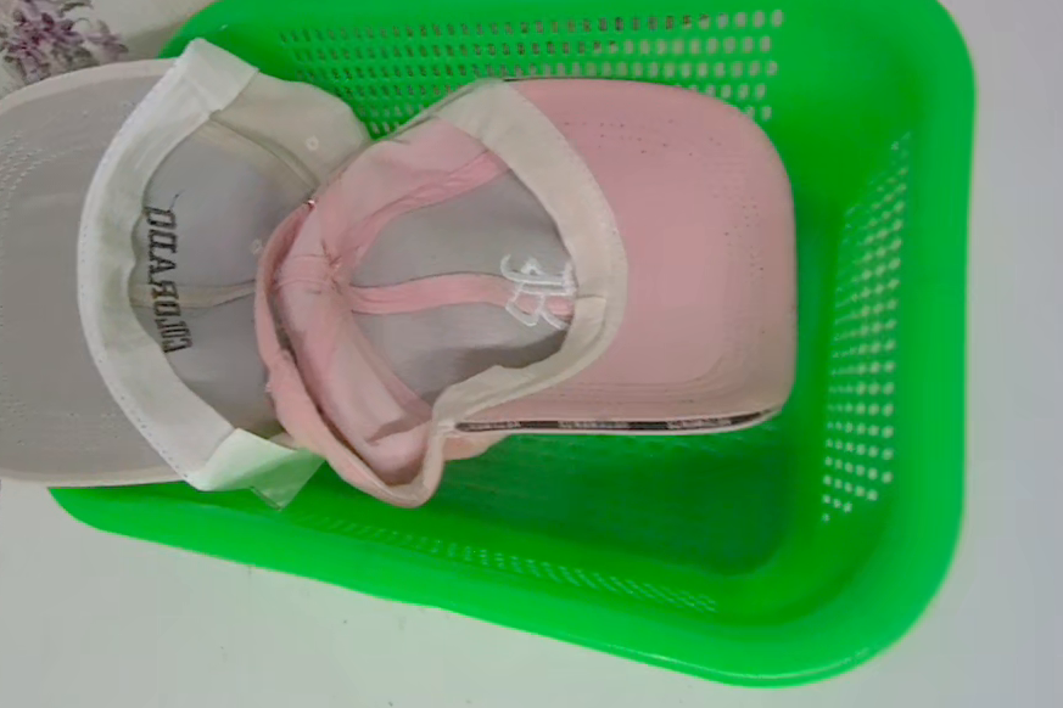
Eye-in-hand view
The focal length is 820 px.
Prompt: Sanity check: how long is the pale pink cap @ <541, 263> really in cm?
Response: 25.0 centimeters.

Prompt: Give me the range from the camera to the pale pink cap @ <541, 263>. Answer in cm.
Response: 40.8 centimeters.

